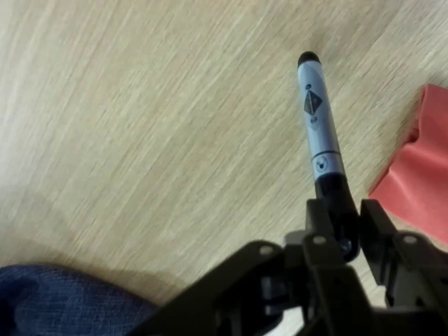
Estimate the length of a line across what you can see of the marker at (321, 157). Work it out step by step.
Physical size ~ 1.6 cm
Endpoints: (310, 160), (340, 153)
Apparent size = sqrt((340 - 310)**2 + (160 - 153)**2) = 31 px
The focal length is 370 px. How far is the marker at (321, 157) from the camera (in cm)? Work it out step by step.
Depth = focal length * physical size / apparent size = 370 * 1.6 / 31 = 19.1 cm
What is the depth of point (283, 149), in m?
0.265
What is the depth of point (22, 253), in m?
0.349
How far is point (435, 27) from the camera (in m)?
0.223
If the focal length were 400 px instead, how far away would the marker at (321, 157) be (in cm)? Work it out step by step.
Depth = focal length * physical size / apparent size = 400 * 1.6 / 31 = 20.6 cm
